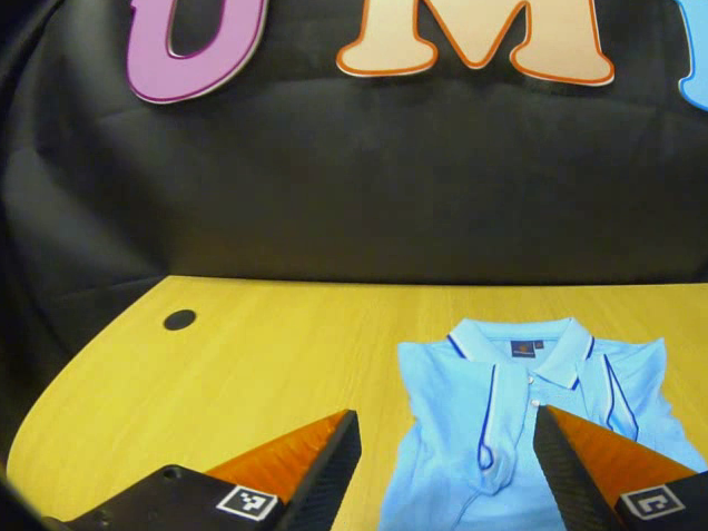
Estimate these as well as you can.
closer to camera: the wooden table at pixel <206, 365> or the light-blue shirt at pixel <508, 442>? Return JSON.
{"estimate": "light-blue shirt"}

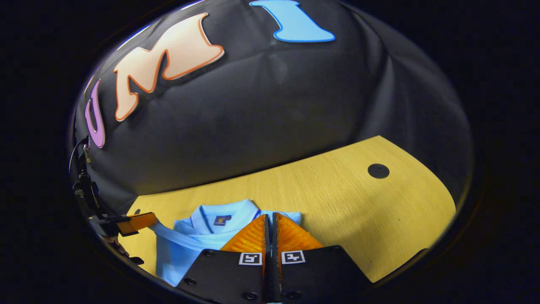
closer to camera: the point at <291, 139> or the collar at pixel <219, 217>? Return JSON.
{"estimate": "collar at pixel <219, 217>"}

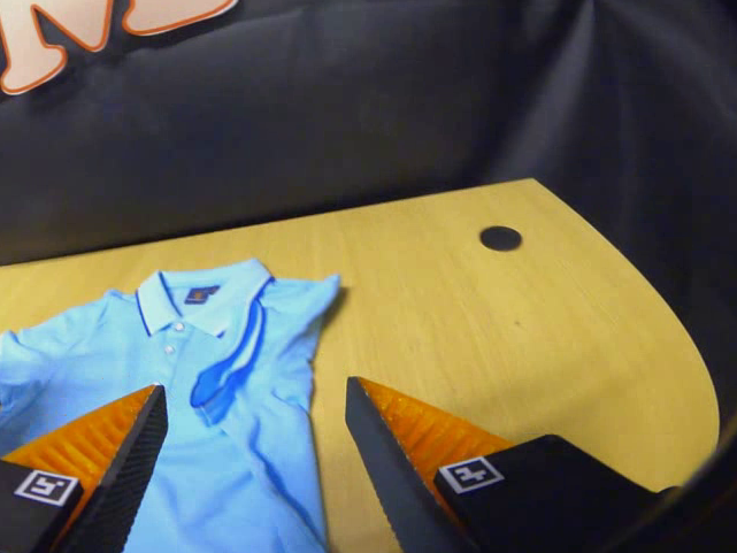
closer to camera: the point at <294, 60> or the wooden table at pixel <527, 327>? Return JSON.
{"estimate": "wooden table at pixel <527, 327>"}

